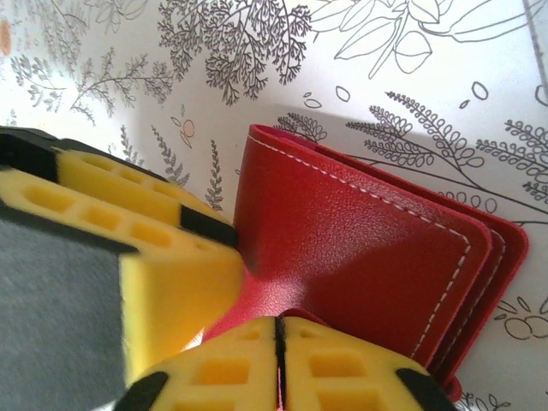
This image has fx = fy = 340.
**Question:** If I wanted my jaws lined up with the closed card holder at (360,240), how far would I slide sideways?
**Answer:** Right by 0.7 inches

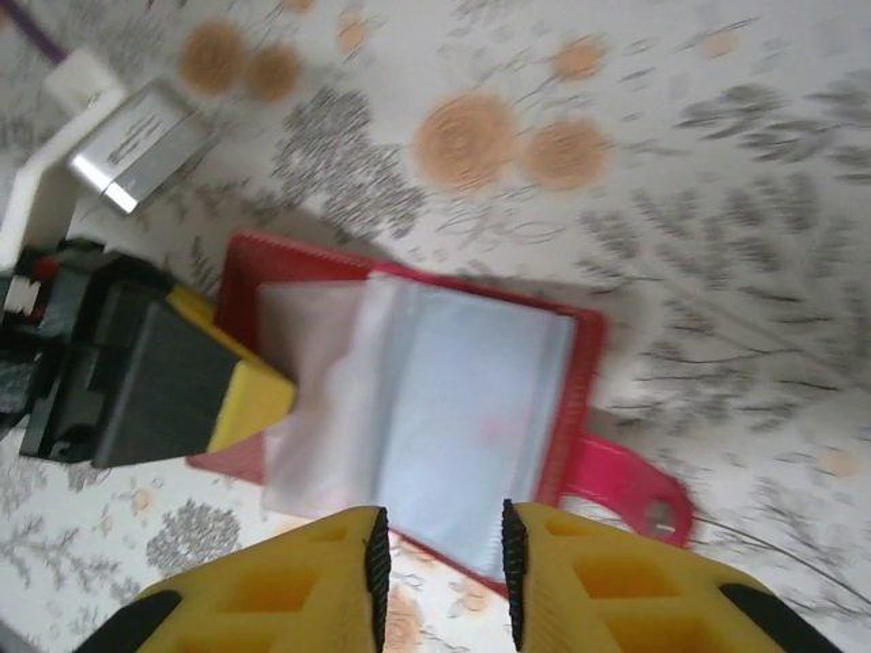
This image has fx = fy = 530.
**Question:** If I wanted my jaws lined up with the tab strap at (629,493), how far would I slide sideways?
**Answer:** Right by 2.6 inches

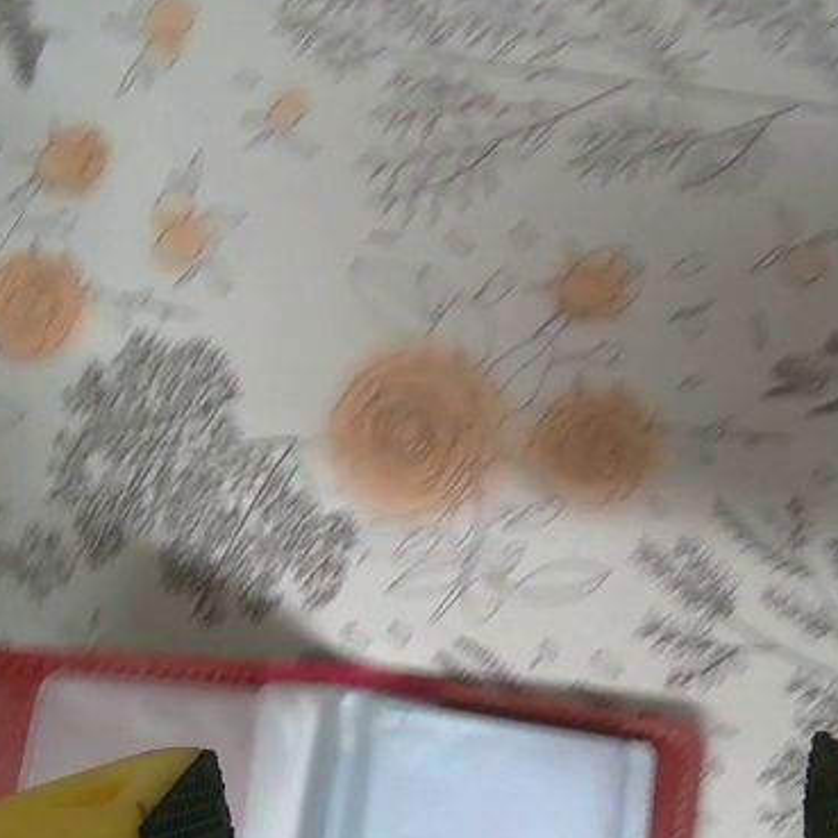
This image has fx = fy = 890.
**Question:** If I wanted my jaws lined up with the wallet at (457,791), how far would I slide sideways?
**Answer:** Left by 0.4 inches

